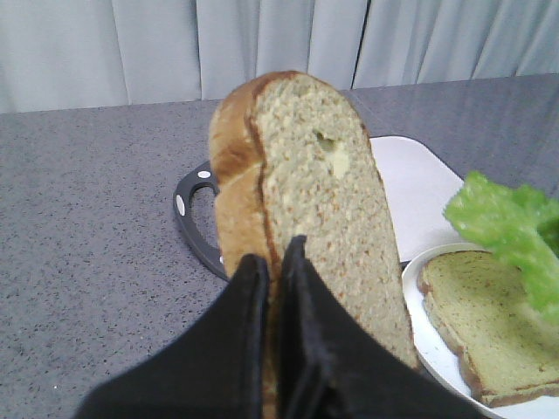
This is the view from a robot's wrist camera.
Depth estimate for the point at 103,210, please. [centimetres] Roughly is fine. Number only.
47

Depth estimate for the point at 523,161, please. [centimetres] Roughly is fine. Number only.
62

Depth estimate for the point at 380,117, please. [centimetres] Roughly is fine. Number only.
71

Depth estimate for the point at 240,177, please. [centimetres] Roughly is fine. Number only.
13

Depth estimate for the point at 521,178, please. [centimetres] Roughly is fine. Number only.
58

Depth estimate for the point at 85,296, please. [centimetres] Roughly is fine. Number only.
38

